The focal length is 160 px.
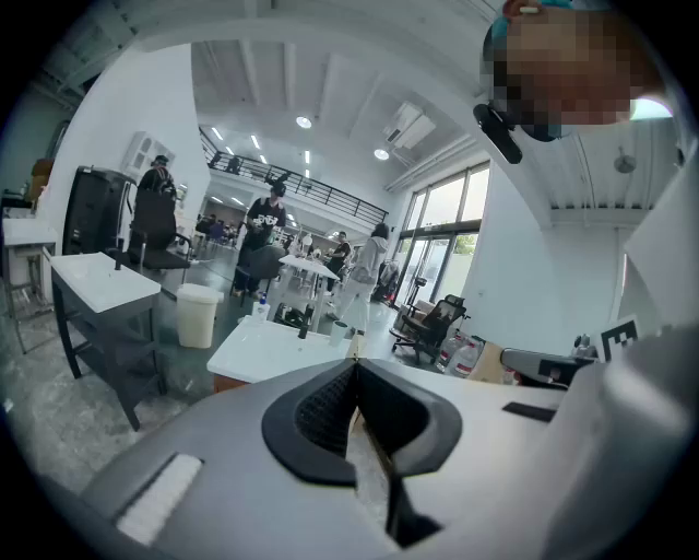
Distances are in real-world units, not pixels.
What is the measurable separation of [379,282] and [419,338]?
3155 mm

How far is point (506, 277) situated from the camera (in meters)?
1.980

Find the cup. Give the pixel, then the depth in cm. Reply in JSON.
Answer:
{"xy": [341, 333], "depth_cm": 81.8}

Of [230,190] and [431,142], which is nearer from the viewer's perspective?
[431,142]

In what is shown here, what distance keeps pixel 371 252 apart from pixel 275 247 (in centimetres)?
119.4

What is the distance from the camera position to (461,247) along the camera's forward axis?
328.1 centimetres

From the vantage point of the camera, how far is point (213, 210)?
5247mm

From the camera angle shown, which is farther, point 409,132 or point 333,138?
point 333,138

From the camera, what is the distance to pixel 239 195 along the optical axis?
5.273m

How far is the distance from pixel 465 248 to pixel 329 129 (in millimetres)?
6259

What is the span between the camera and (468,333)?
2.338m

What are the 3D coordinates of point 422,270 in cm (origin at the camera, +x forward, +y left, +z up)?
(431.3, -191.8, 20.5)

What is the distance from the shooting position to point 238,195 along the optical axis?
5.274 meters

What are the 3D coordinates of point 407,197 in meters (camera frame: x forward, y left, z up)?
(5.638, -2.088, 3.009)

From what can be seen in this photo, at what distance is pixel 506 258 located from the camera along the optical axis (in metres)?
2.034

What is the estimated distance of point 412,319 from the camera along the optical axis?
7.265 feet

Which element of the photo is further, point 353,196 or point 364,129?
point 353,196

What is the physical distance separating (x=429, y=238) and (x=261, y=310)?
4633 millimetres
